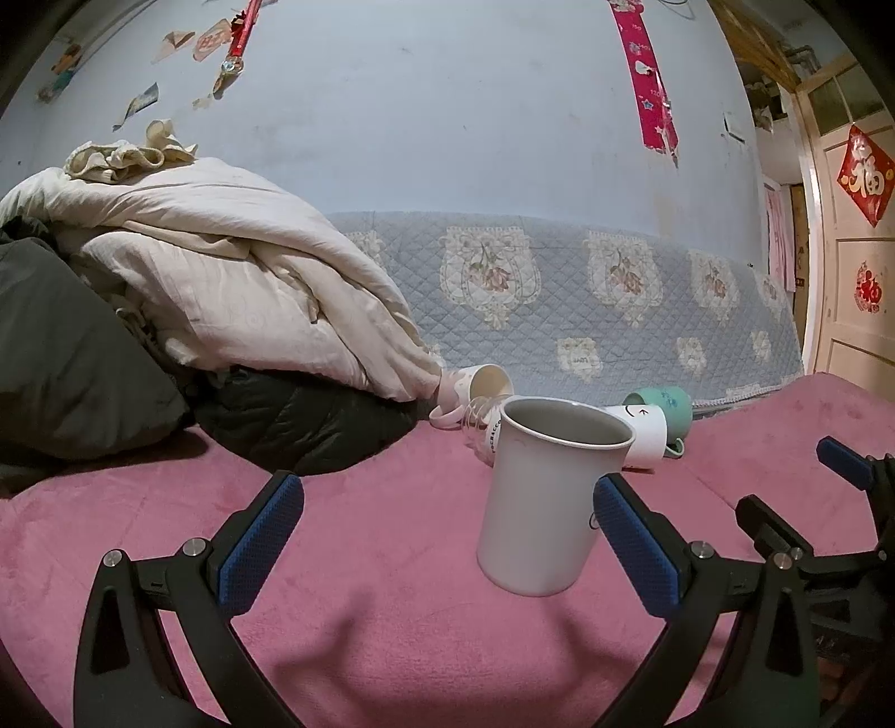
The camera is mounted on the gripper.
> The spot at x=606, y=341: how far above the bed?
121mm
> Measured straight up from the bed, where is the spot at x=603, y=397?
24mm
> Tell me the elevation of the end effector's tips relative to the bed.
104mm
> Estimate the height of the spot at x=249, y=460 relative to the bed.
0mm
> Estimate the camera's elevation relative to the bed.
165mm
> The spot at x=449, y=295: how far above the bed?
176mm
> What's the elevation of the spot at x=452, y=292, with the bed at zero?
183mm
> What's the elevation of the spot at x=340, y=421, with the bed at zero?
40mm
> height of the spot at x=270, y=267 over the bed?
196mm
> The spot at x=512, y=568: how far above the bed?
20mm
